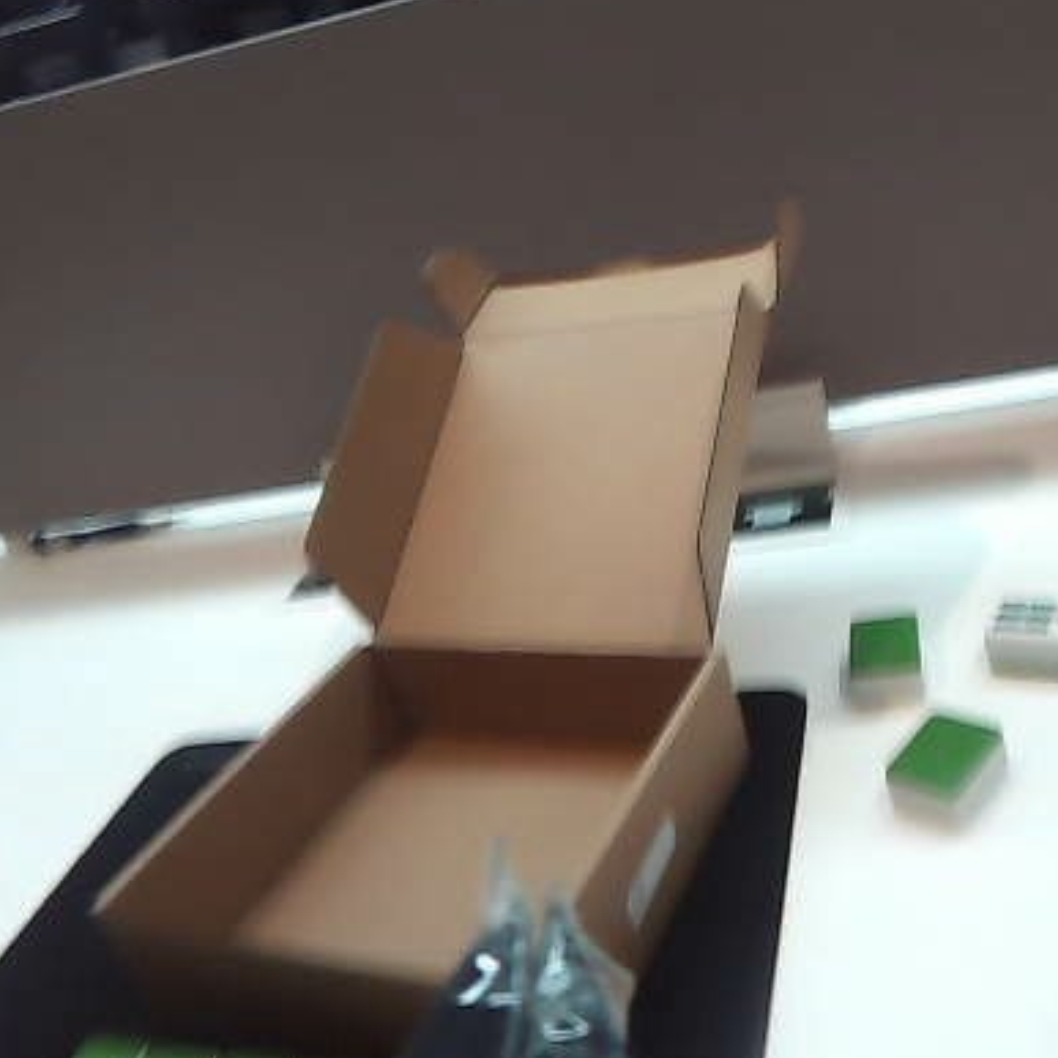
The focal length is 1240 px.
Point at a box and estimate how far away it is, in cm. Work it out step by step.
Pixel: (247, 878)
Edges: (307, 547), (743, 764)
Size in the image = √((743 - 307)² + (764 - 547)²) = 487 px
True size ≈ 23.2 cm
Depth = focal length × true size / size in the image = 1240 × 23.2 / 487 = 59.1 cm
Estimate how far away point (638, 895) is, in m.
0.461
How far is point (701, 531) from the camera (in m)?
0.524
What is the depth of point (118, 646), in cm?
83.6
